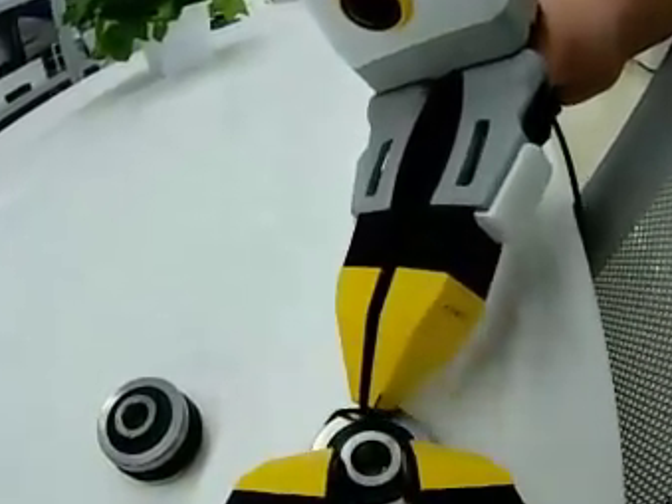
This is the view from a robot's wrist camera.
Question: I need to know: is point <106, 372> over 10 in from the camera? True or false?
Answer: false

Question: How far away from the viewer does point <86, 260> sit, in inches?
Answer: 10 in

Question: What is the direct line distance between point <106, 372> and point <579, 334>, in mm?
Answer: 229 mm

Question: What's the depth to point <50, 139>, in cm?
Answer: 56 cm

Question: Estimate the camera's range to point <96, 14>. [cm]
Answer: 58 cm

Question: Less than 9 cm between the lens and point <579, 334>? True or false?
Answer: false

